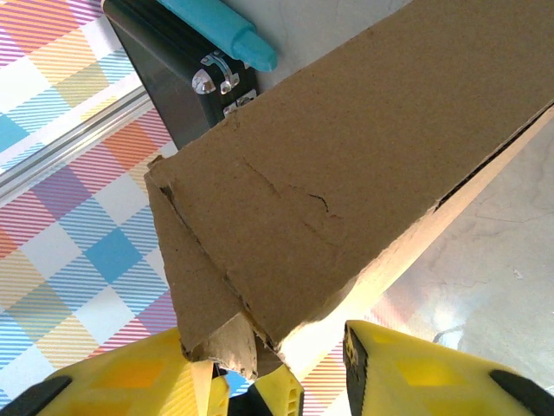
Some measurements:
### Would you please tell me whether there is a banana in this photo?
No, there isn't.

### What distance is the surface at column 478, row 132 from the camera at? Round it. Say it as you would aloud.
Nine centimetres

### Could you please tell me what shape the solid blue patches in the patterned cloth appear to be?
They appear to be diamond-shaped, like squares turned on a corner.

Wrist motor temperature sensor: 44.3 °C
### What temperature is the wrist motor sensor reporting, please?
44.3 °C

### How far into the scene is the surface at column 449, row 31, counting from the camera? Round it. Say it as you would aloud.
Ten centimetres

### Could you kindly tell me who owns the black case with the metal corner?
I'm sorry, but I can't tell from the photo who owns it.

